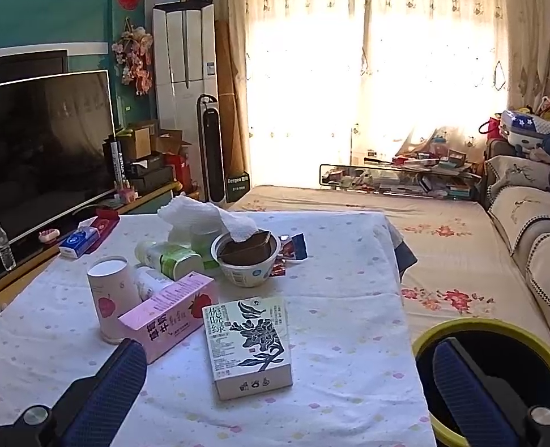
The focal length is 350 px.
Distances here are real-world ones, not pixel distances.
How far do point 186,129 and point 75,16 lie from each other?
4.294 feet

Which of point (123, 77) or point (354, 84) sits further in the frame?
point (354, 84)

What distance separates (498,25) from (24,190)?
11.485 ft

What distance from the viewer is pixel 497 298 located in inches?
47.12

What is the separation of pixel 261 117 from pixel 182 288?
2.848m

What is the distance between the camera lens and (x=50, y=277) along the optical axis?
51.2 centimetres

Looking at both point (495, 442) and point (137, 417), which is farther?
point (137, 417)

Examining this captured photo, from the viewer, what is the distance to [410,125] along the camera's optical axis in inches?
104.84

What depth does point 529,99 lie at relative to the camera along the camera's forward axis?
84.94 inches

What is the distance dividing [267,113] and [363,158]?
940 mm

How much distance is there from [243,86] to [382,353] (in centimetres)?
299.6

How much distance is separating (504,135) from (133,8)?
2985 millimetres

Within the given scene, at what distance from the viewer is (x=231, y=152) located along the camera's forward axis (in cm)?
300.6

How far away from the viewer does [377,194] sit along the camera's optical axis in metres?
2.527

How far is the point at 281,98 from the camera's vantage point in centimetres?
292.6

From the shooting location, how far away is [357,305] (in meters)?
0.415

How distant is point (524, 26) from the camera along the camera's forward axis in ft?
6.342

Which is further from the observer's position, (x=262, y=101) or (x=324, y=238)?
(x=262, y=101)

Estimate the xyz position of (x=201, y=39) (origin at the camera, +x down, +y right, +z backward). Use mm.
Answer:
(-1496, -601, -2513)

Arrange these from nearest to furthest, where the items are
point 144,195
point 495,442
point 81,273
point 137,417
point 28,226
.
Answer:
point 495,442, point 137,417, point 81,273, point 28,226, point 144,195

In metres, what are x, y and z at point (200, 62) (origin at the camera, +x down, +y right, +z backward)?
(-1.316, -0.608, -2.577)

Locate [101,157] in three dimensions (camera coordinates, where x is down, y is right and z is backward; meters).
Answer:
(-0.450, -1.155, -2.095)

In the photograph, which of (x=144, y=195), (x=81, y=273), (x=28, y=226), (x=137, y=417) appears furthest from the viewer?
(x=144, y=195)
